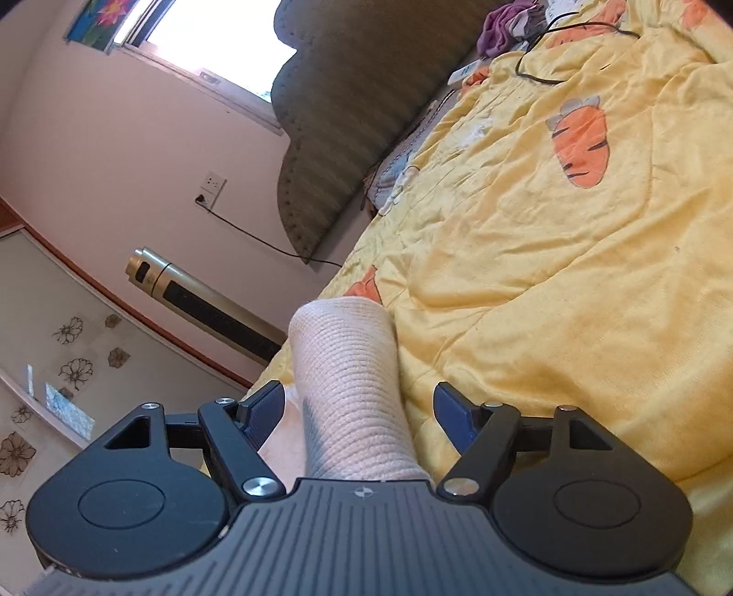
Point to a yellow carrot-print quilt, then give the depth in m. (x=549, y=256), 0.142 m
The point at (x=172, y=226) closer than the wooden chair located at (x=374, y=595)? I can't spot any wooden chair.
